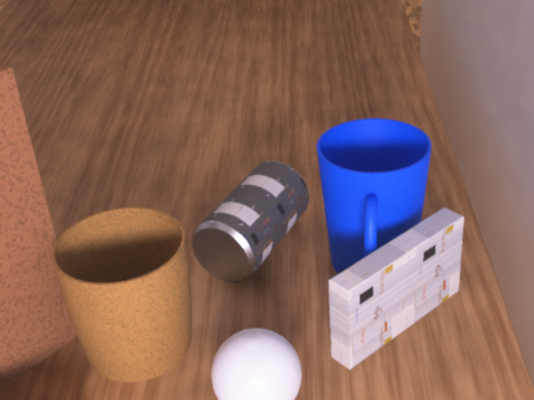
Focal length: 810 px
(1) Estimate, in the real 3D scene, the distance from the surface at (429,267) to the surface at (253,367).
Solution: 7.2 inches
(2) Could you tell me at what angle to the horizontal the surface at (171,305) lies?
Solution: 87 deg
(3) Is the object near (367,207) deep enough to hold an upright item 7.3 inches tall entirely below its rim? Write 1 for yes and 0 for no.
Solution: 0
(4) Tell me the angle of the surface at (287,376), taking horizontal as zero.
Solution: 64 deg
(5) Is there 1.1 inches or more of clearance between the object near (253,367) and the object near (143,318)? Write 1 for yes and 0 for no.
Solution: 1
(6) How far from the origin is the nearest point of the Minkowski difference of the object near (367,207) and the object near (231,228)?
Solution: 1.5 inches
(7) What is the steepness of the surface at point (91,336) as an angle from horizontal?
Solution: 86 deg
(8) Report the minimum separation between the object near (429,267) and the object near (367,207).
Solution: 0.2 inches
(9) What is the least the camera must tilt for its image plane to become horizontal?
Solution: 57 deg
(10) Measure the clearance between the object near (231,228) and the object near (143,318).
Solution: 1.9 inches
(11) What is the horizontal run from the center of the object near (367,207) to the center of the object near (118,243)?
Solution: 9.1 inches
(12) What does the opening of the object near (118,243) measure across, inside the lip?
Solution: 3.9 inches
